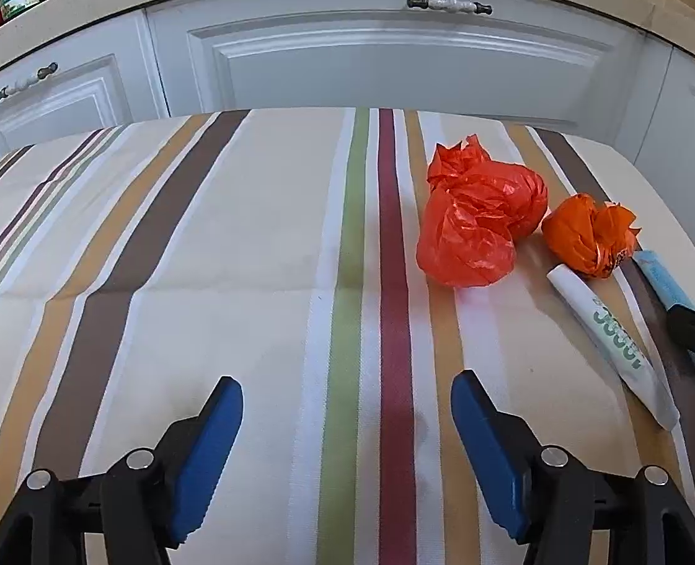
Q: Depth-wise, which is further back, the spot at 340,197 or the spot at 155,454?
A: The spot at 340,197.
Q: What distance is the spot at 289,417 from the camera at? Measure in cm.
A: 13.0 cm.
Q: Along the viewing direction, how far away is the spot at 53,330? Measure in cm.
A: 15.3 cm.
